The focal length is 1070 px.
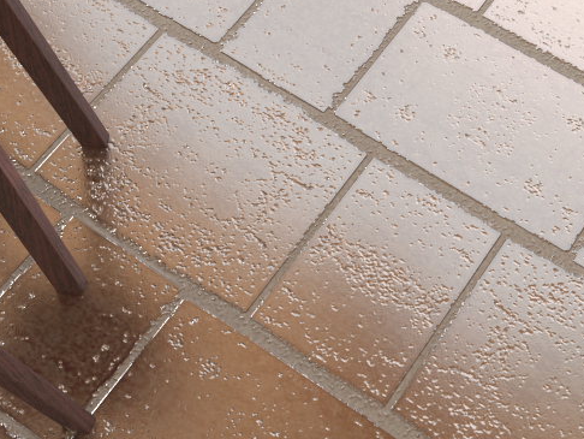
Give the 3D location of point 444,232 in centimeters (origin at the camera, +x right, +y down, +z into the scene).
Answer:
(29, 2, 200)

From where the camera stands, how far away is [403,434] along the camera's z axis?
1.83 m

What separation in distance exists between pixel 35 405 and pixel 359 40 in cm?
99

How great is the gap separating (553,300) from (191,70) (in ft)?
2.78

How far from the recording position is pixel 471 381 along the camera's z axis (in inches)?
73.8

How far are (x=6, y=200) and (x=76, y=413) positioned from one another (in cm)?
37

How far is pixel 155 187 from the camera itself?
2.05 meters

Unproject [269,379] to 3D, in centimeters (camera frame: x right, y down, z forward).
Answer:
(-4, 28, 188)

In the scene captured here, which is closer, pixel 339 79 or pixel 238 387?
pixel 238 387

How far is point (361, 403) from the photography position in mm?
1860

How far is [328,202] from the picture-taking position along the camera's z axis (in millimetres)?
2032

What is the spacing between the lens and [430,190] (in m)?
2.04

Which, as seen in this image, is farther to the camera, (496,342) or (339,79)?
(339,79)

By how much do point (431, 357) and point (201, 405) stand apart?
1.36 ft

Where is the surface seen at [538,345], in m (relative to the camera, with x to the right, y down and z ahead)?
(0.44, 0.23, 1.90)

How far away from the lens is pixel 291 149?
6.83 feet

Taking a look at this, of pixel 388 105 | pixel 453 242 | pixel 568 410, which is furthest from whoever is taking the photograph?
pixel 388 105

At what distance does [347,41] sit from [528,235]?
55 centimetres

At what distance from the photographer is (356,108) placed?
2124 millimetres

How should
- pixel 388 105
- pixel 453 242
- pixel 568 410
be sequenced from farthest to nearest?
pixel 388 105, pixel 453 242, pixel 568 410

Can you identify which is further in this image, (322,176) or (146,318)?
(322,176)

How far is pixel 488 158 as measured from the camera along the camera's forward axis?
2071 millimetres

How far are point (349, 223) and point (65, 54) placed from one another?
0.69 metres
